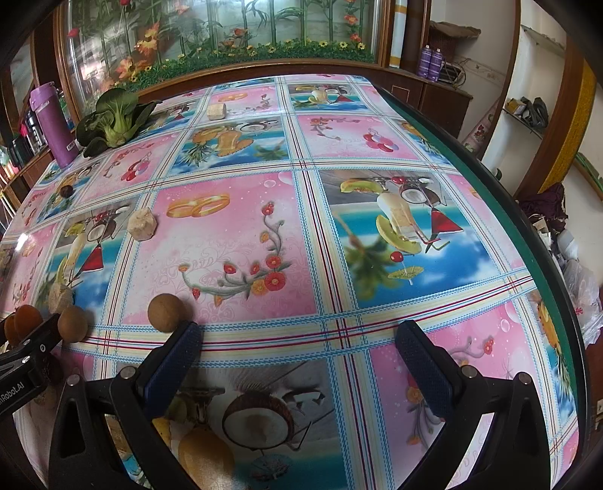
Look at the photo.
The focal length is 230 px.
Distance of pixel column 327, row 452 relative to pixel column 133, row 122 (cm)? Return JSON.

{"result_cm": 47.4}

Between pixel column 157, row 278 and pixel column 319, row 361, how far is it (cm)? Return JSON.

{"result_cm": 11.1}

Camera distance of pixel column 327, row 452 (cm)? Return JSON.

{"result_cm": 7.6}

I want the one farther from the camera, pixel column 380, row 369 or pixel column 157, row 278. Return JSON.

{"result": "pixel column 157, row 278"}

